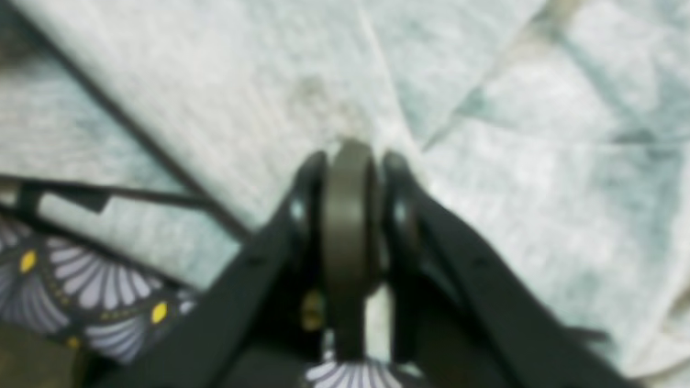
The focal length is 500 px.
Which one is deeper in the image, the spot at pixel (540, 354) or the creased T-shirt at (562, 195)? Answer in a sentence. Between the creased T-shirt at (562, 195) and the spot at pixel (540, 354), the one lying at greater depth is the creased T-shirt at (562, 195).
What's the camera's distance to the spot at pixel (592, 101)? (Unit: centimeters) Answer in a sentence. Measured from the camera, the spot at pixel (592, 101) is 13.5 centimeters away.
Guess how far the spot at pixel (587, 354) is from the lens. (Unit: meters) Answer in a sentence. The distance between the lens and the spot at pixel (587, 354) is 0.061 meters.
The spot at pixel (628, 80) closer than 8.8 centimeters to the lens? No
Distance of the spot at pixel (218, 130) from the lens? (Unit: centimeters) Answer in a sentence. The range from the camera to the spot at pixel (218, 130) is 12.9 centimeters.
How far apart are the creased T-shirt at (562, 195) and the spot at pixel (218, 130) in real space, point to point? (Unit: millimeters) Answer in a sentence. The creased T-shirt at (562, 195) and the spot at pixel (218, 130) are 94 millimeters apart.
